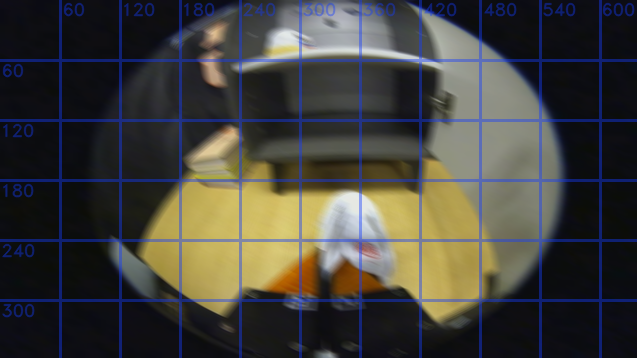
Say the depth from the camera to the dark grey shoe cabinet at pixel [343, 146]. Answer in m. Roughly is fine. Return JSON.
{"estimate_m": 0.26}
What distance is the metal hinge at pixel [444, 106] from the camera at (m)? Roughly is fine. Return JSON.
{"estimate_m": 0.17}
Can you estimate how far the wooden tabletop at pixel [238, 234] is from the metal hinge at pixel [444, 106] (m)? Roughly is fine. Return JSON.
{"estimate_m": 0.44}
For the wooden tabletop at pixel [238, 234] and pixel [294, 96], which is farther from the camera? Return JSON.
{"estimate": "pixel [294, 96]"}
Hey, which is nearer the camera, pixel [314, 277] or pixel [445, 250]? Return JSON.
{"estimate": "pixel [314, 277]"}
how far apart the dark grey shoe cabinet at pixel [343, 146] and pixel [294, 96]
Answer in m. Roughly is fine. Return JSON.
{"estimate_m": 0.30}
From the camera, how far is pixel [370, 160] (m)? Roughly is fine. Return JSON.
{"estimate_m": 0.43}
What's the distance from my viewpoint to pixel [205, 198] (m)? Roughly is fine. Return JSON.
{"estimate_m": 0.36}
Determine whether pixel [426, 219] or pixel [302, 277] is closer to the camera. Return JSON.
{"estimate": "pixel [302, 277]"}
